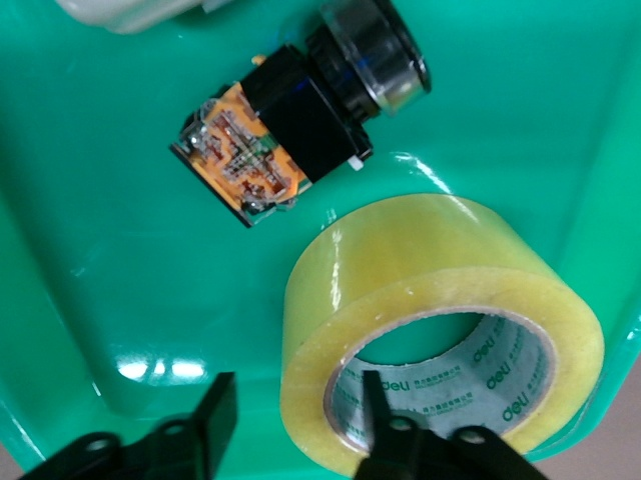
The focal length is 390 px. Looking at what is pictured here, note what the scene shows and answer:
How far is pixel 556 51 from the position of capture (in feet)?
0.39

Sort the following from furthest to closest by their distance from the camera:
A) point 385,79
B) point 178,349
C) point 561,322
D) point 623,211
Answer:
point 178,349, point 623,211, point 561,322, point 385,79

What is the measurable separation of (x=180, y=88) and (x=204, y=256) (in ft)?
0.20

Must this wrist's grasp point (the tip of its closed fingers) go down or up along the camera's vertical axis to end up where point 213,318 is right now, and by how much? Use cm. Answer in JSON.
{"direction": "up", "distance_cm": 3.0}

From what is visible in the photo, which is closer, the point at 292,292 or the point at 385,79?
the point at 385,79

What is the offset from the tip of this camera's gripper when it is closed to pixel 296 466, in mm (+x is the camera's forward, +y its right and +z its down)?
(26, -3, 48)

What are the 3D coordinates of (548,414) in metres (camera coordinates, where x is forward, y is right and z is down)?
(0.146, 0.085, 0.065)

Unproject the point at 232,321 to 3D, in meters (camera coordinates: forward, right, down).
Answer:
(0.168, -0.039, 0.034)

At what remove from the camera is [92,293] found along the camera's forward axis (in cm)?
15.5

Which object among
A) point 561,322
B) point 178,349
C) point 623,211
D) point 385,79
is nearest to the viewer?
point 385,79

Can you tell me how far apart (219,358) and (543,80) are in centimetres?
16.9

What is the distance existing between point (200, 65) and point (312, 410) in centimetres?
11.6

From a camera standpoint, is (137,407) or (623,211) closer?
(623,211)

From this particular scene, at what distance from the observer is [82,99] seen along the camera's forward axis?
0.12 meters

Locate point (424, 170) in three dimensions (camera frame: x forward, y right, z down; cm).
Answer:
(13.8, 3.6, -2.6)

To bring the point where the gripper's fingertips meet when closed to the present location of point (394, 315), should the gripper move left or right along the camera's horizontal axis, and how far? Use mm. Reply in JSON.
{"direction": "right", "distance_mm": 31}

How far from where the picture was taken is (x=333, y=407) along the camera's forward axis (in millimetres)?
140

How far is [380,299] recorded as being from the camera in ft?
0.36

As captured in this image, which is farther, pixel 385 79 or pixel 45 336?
pixel 45 336

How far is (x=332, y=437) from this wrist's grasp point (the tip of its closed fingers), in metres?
0.03

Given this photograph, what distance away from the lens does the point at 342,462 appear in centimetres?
15.2

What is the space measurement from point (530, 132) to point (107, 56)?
0.14m

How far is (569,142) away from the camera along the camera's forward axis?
135mm

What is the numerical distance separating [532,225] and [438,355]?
78 millimetres

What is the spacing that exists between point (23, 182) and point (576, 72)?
0.18m

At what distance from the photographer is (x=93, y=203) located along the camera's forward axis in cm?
13.5

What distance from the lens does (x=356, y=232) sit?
13.7 centimetres
